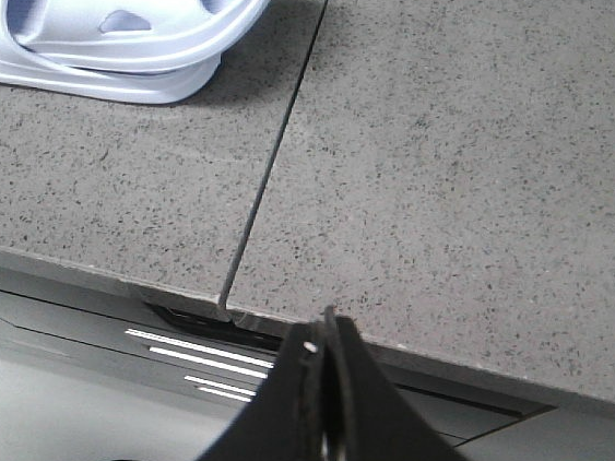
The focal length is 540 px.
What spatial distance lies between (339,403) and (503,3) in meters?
0.377

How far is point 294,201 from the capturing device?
1.041 feet

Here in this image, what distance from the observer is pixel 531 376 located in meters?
0.268

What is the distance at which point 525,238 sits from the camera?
0.301m

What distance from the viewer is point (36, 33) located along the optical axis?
316 mm

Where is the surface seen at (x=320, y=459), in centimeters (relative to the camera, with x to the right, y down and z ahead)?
(0.2, 4.0, 9.5)

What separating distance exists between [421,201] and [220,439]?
0.257 m

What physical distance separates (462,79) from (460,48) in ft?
0.090

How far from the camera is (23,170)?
0.335 metres

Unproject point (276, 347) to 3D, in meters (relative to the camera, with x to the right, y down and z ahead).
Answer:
(-0.021, 0.079, 0.366)

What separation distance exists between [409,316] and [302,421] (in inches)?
8.44

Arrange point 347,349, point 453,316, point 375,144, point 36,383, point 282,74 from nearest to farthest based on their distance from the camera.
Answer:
point 347,349
point 453,316
point 375,144
point 282,74
point 36,383

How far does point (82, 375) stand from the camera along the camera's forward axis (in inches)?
45.29

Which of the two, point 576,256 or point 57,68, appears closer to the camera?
point 576,256

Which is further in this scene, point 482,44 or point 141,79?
point 482,44

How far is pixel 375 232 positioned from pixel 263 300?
7.4 cm

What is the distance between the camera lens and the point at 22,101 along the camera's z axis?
1.181ft

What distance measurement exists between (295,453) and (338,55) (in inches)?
13.12

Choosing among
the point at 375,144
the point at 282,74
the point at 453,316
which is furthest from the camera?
the point at 282,74

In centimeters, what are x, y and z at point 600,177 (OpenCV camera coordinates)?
(17.2, -3.1, 31.6)

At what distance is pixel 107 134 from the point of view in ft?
1.131

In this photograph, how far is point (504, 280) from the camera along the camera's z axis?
29.1 cm

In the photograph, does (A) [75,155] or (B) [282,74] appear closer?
(A) [75,155]
